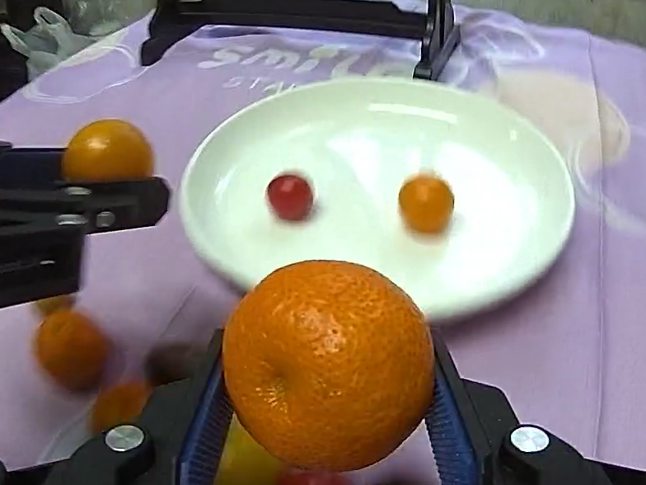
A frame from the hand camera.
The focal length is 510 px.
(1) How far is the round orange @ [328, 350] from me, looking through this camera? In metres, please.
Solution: It's about 0.088 m away.
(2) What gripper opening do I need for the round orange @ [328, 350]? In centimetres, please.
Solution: roughly 4.1 cm
